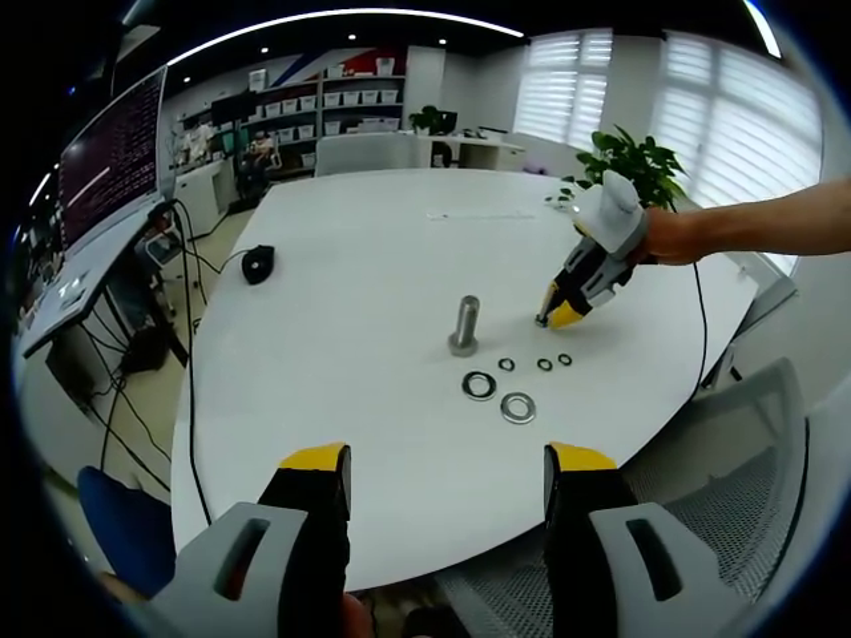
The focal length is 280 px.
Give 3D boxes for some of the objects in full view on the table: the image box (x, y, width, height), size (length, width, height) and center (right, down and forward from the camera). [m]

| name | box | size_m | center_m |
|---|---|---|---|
| metal bolt | [448, 295, 32, 63] | [0.028, 0.020, 0.066] | [0.042, 0.012, 0.294] |

